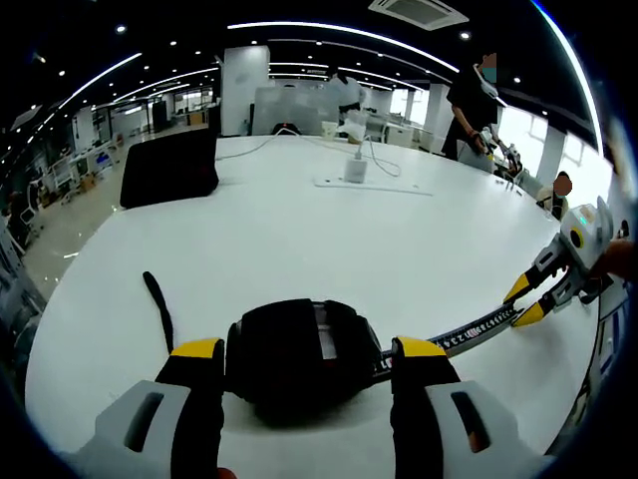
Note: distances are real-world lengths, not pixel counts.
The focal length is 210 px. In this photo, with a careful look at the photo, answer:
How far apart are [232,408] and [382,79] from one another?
23.488 feet

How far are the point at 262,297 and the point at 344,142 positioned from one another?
900mm

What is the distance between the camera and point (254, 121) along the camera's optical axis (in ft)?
3.363

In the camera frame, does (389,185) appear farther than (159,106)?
No

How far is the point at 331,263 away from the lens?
25.4 centimetres

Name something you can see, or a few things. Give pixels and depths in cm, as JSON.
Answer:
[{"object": "thin black strap", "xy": [164, 318], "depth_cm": 16.2}]

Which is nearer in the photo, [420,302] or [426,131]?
[420,302]

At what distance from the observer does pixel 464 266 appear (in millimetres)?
263

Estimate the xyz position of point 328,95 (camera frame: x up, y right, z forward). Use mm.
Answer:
(858, 87, 1000)

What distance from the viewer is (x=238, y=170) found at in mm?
504

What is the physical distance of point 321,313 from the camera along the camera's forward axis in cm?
9.4

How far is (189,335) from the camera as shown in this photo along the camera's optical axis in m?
0.160

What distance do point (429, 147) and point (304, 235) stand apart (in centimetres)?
584.7

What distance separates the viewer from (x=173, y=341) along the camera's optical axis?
0.493 feet

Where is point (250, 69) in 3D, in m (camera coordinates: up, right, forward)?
(4.470, -1.611, 3.851)

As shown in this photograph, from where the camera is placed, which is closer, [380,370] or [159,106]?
[380,370]

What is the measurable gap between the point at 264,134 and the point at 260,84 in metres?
4.784

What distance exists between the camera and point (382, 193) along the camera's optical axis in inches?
17.51
